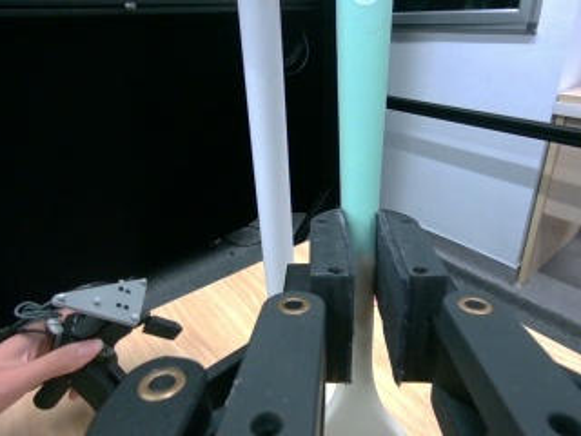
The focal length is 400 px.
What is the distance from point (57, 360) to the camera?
1.147ft

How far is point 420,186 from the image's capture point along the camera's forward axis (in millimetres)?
1755

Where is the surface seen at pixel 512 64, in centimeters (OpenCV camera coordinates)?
(74.6, -51.6, 125.6)

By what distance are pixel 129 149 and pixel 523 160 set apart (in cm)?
139.7

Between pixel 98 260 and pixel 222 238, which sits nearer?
pixel 98 260

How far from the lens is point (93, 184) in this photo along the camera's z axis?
139.5 centimetres

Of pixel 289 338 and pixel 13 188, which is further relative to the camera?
pixel 13 188

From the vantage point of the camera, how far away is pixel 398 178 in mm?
1845

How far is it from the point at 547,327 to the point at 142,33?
67.21 inches

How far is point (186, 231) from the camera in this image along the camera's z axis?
167.9cm

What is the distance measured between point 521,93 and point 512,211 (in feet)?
1.454

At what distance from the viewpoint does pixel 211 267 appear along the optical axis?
1.721 meters

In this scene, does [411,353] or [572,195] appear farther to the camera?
[572,195]

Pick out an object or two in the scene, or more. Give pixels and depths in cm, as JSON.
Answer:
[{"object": "spatula", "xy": [364, 118], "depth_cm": 8.5}]

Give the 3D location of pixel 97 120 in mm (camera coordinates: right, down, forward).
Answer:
(-621, -314, 1331)

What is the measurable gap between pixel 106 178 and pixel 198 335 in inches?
41.26

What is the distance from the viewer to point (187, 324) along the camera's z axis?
1.863 ft

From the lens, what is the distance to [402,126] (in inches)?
67.41
